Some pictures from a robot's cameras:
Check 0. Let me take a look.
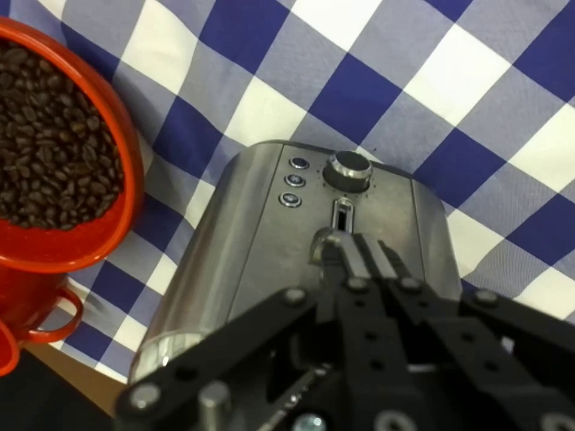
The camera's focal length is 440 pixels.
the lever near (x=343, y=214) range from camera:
23.1cm.
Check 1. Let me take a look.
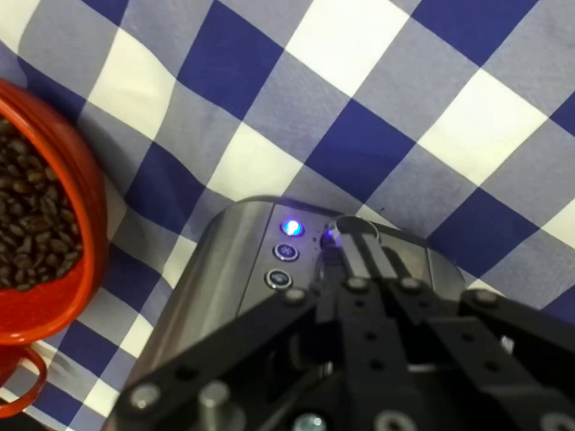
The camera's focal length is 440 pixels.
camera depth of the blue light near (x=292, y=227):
21.6cm.
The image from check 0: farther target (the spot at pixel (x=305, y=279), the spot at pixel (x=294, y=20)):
The spot at pixel (x=294, y=20).
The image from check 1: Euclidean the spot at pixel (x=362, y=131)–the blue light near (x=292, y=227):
6.3cm.
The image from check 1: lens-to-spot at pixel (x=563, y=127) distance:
21.2cm.
